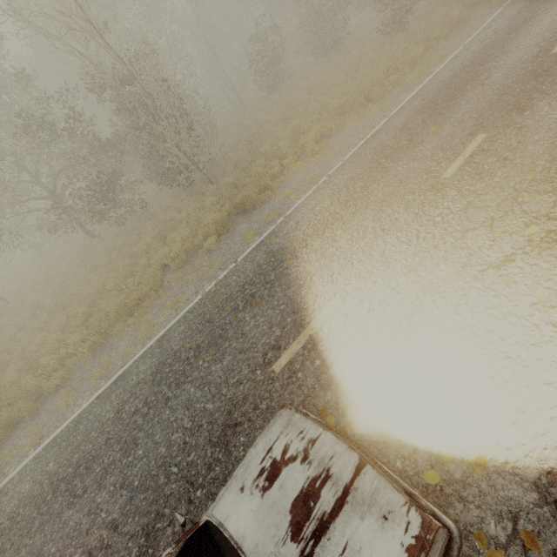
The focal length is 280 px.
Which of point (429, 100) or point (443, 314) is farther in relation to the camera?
point (429, 100)

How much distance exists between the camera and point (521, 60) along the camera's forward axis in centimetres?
729

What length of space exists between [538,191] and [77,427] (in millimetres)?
9585

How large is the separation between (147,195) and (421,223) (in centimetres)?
2012

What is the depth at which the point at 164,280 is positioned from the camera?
942 cm

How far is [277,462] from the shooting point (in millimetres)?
2537

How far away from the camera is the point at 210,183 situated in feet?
46.8

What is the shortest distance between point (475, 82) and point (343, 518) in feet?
34.3

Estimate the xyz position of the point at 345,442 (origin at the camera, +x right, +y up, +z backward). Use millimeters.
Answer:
(588, -1430, -2428)

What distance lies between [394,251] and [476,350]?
2.08 metres

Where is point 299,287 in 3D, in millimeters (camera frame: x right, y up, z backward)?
(416, -178, -5434)

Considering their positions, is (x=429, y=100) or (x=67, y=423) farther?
(x=429, y=100)

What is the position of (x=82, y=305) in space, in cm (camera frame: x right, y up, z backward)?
(-758, -102, -1075)

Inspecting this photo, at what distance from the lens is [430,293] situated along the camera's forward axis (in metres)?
4.00

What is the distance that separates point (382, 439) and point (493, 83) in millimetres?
9104

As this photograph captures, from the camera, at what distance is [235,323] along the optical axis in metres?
5.66

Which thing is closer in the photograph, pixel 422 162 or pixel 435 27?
pixel 422 162

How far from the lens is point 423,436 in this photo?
2949mm

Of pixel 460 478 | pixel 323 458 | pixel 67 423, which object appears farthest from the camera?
pixel 67 423

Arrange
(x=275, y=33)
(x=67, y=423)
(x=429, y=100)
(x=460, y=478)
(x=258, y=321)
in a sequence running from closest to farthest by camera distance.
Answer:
(x=460, y=478) → (x=258, y=321) → (x=67, y=423) → (x=429, y=100) → (x=275, y=33)

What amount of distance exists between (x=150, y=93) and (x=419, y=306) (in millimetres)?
13981

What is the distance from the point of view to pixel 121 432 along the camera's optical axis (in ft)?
16.8

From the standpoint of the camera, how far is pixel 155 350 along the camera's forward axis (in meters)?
6.52
